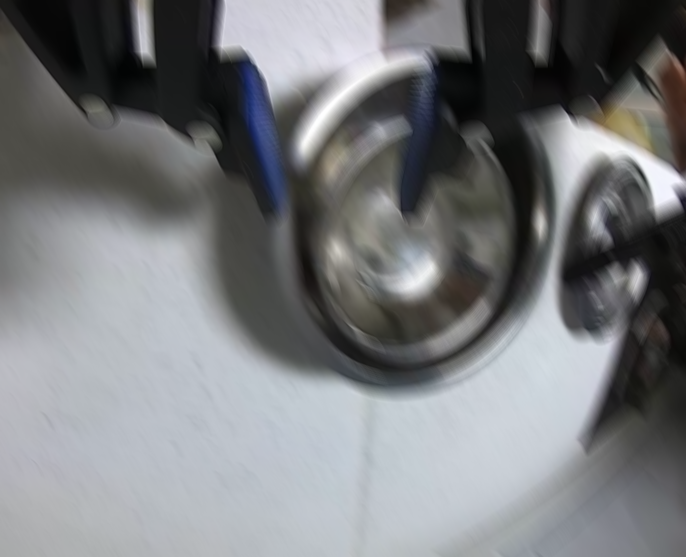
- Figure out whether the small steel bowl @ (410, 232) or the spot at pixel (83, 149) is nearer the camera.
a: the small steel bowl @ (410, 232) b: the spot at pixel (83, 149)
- b
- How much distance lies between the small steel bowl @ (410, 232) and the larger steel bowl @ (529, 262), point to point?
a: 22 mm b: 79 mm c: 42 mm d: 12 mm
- b
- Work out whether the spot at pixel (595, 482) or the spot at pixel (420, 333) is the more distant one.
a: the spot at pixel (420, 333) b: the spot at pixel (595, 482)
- b
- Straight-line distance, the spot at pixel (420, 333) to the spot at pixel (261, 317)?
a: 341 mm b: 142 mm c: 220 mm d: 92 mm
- d
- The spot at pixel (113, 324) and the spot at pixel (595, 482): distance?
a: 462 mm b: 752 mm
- b
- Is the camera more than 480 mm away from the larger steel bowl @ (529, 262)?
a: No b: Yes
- a
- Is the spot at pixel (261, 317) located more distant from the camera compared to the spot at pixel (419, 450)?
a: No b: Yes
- a
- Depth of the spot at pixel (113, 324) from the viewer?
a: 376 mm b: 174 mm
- b
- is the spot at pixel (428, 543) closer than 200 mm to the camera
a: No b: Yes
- a
